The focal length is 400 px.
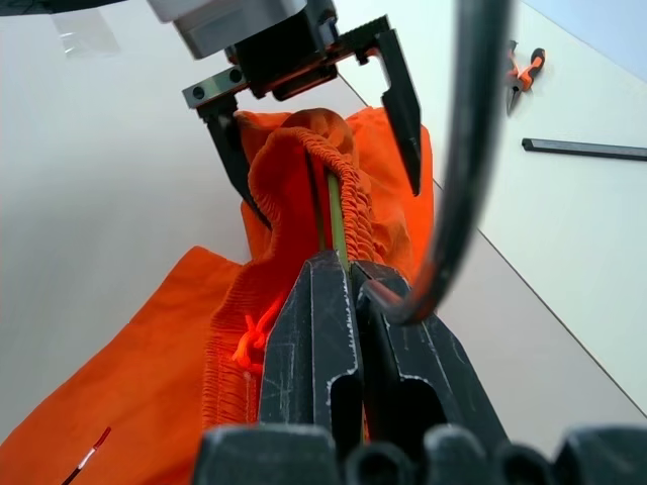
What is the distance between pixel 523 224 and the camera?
36.7 centimetres

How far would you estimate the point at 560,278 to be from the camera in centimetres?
33.5

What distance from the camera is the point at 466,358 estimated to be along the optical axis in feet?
0.208

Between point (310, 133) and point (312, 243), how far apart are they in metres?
0.042

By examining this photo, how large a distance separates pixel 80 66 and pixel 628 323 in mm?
600

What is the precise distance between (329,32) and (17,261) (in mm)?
286

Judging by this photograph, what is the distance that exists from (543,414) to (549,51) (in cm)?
49.4

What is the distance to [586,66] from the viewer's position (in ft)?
1.724

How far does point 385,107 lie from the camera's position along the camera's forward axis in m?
0.198

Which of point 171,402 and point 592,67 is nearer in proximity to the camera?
point 171,402

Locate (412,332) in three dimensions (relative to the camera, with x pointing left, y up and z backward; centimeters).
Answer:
(-1.5, -1.5, -6.5)

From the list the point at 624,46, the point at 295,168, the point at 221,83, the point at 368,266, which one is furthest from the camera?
the point at 624,46

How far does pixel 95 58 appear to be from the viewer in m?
0.467

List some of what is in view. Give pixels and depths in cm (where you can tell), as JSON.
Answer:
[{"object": "pliers", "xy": [524, 75], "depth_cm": 48.2}, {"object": "wire hanger", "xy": [336, 217]}]

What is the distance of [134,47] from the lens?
487 millimetres

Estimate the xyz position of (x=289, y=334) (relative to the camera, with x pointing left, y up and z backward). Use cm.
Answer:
(0.5, -1.6, -6.6)

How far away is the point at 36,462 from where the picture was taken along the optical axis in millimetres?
219

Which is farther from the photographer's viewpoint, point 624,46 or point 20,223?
point 624,46
